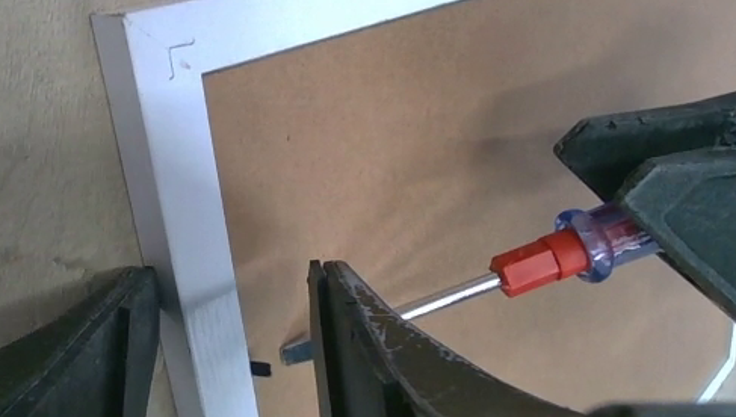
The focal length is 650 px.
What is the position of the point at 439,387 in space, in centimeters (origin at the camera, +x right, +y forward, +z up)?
(0.8, 8.4, -2.2)

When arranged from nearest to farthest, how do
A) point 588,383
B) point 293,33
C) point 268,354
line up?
point 293,33 < point 268,354 < point 588,383

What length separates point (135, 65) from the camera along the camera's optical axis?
11.8cm

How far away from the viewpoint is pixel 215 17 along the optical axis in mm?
129

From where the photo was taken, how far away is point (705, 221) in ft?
0.562

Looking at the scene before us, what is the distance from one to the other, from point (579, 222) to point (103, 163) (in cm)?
12.2

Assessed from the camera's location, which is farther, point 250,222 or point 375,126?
point 375,126

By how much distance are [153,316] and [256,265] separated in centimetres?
3.6

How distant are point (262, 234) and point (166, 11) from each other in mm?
63

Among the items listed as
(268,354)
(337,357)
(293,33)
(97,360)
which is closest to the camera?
(97,360)

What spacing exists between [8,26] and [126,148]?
3.4 centimetres

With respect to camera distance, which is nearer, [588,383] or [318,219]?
[318,219]

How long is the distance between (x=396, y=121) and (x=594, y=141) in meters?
0.054

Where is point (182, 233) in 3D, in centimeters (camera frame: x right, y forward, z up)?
(-4.0, 13.7, -0.5)

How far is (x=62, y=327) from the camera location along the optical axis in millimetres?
97

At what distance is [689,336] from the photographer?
0.454 m

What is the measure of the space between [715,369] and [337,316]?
0.483 meters

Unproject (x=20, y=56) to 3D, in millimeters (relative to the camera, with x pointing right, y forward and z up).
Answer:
(-67, 115, 29)

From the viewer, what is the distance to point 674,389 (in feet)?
1.483

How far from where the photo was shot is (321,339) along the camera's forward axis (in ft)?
0.462

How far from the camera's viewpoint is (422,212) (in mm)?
211

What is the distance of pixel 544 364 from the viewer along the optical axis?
0.988ft

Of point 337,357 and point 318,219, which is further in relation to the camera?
point 318,219
